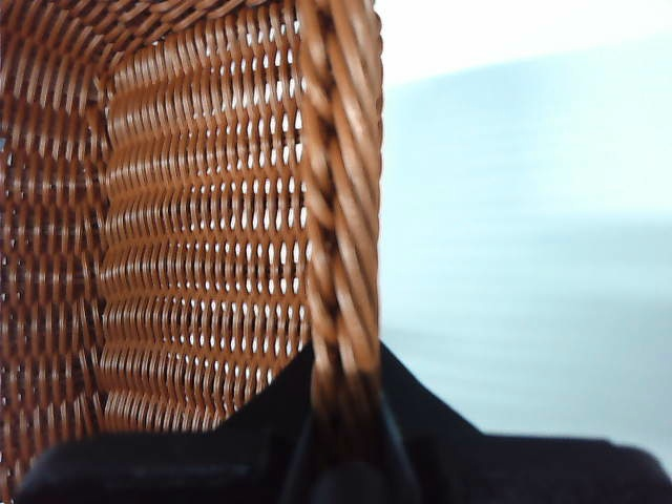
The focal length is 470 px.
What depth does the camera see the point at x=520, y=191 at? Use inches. about 12.0 inches
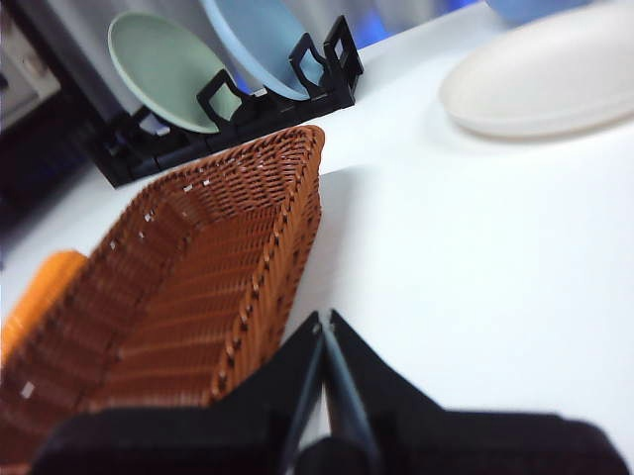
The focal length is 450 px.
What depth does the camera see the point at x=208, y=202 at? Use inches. about 16.6 inches
